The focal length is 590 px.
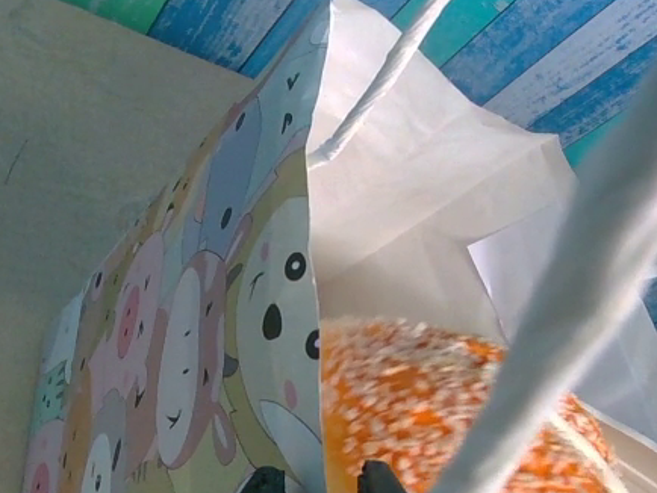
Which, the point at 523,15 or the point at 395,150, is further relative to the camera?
the point at 523,15

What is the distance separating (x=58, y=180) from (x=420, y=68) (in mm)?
295

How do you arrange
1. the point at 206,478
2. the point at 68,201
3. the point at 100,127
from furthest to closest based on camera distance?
1. the point at 100,127
2. the point at 68,201
3. the point at 206,478

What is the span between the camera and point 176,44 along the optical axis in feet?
1.806

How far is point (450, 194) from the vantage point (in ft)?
0.780

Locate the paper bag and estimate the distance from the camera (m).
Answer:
(180, 378), 0.148 m

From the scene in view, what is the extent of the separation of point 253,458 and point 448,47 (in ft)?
1.935

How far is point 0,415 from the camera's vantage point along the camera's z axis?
11.82 inches

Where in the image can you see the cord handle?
(559, 304)

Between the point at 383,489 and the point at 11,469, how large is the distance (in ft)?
0.933

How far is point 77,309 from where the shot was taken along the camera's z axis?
11.25 inches

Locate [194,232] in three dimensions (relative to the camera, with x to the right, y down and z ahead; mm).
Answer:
(-39, -4, 170)

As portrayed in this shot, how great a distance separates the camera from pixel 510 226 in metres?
0.234

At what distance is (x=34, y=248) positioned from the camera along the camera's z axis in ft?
1.168

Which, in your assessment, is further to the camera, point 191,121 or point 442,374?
point 191,121

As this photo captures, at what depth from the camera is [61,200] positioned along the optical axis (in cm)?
38.4

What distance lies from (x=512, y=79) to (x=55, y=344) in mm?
574

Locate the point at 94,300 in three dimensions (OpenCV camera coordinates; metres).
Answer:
(-0.105, 0.024, 0.261)

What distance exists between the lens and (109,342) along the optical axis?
0.719 feet
